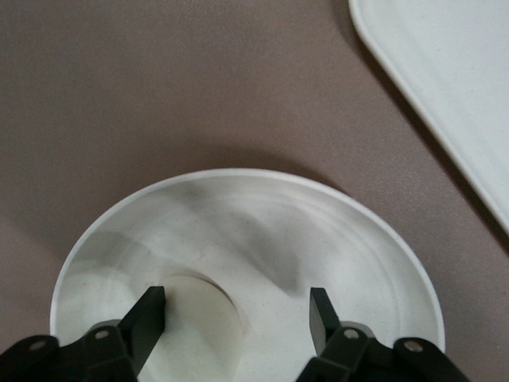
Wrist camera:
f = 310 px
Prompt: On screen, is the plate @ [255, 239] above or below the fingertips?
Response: above

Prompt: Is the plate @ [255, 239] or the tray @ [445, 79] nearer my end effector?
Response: plate

